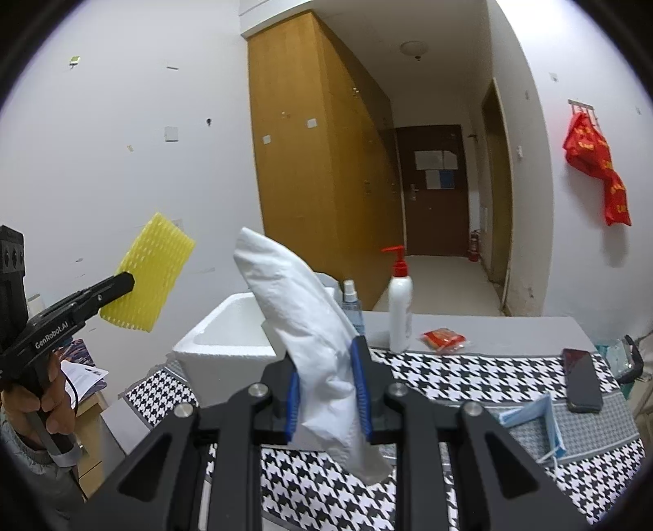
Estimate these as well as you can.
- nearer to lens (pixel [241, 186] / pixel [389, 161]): pixel [241, 186]
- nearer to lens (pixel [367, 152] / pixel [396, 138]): pixel [367, 152]
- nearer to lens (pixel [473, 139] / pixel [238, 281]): pixel [238, 281]
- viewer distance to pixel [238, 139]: 145cm
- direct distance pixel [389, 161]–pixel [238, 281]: 241cm
